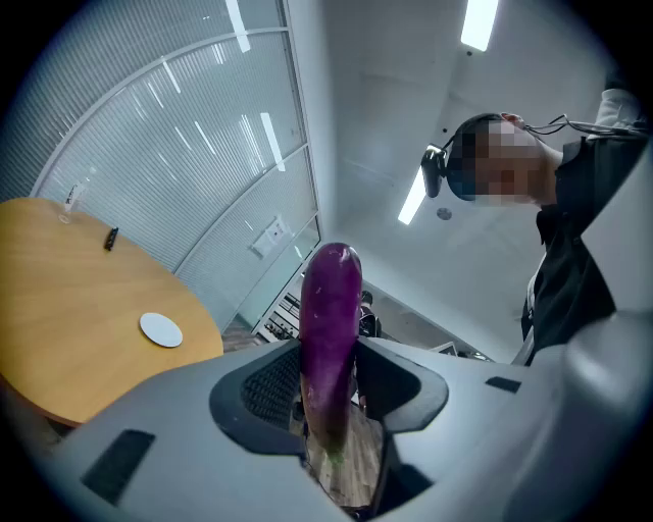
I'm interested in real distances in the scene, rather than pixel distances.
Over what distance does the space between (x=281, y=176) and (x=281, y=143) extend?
1.080 ft

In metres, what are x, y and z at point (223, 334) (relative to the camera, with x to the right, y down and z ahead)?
(-1.418, 1.008, 1.788)

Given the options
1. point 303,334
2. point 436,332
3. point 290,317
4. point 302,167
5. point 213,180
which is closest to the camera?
point 303,334

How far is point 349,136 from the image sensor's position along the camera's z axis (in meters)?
1.669

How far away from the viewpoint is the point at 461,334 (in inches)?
94.66

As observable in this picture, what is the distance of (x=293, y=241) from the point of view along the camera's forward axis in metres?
2.253

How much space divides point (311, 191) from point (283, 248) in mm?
880

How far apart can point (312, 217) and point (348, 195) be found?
741mm

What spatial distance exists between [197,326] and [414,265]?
10.371 ft

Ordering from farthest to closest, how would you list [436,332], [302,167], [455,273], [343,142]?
[436,332] > [455,273] > [343,142] > [302,167]

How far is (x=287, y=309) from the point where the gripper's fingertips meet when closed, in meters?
3.259

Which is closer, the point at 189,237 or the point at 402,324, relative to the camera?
the point at 189,237

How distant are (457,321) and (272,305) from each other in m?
3.707

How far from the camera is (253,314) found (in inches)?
92.58

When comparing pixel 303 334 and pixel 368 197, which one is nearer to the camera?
pixel 303 334

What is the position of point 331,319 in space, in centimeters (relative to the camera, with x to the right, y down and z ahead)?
(0.3, 3.7, 9.5)

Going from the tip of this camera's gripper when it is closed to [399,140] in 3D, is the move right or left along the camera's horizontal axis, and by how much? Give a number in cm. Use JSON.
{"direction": "right", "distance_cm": 81.7}

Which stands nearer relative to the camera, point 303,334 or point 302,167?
point 303,334

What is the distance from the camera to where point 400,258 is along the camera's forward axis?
2.850 meters

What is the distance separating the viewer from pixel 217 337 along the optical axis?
57.1 cm

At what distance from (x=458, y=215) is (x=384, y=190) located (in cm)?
106.8

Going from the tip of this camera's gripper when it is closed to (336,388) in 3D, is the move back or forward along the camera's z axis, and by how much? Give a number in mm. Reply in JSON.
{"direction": "back", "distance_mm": 21}

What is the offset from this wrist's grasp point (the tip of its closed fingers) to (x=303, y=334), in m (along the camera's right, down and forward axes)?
(-0.024, -0.004, -0.011)

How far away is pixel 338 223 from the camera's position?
3218mm

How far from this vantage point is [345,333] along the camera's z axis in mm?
95

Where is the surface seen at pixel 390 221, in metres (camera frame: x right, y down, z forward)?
(1.039, -0.663, 2.385)

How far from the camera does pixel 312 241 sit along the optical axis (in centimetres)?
292.1
